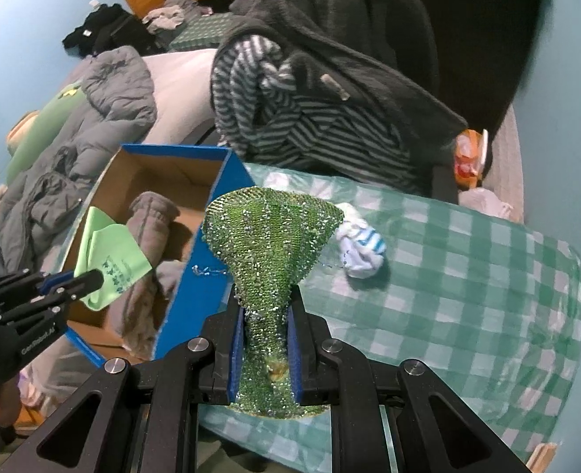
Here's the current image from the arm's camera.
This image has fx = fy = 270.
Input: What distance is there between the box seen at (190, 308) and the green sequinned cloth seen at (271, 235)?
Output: roughly 8.3 inches
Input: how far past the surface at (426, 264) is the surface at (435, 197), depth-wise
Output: roughly 3.6 inches
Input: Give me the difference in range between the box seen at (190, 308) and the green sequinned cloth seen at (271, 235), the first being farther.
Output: roughly 6.5 inches
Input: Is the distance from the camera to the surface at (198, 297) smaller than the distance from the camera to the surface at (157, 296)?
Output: yes
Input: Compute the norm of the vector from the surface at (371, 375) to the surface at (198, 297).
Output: roughly 10.3 inches
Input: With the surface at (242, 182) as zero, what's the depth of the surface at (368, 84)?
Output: roughly 2.2 inches
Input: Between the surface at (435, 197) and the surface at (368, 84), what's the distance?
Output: roughly 8.6 inches
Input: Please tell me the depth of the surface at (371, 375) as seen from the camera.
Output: roughly 2.6 inches
